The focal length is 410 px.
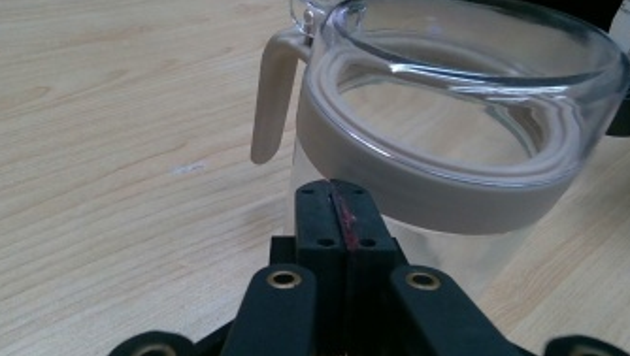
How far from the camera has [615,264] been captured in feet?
0.692

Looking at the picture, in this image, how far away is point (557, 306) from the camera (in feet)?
0.611

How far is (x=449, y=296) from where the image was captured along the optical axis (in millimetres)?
69

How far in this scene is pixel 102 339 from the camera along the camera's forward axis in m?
0.143

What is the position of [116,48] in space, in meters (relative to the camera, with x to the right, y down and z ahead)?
(-0.149, -0.098, 0.300)

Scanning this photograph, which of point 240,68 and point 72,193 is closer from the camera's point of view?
point 72,193

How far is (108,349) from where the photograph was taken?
5.53 inches

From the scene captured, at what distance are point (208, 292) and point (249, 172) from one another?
77 millimetres

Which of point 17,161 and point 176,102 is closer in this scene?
point 17,161

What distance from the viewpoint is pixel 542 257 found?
207 mm

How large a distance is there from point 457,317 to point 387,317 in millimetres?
16

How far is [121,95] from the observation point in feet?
0.844

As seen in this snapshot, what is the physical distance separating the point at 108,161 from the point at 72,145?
0.024 m

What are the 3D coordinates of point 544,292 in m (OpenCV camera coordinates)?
(0.104, 0.053, 0.191)

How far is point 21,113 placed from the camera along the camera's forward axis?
229 mm

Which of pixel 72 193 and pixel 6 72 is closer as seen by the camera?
pixel 72 193

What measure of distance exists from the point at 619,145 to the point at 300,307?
0.318 meters
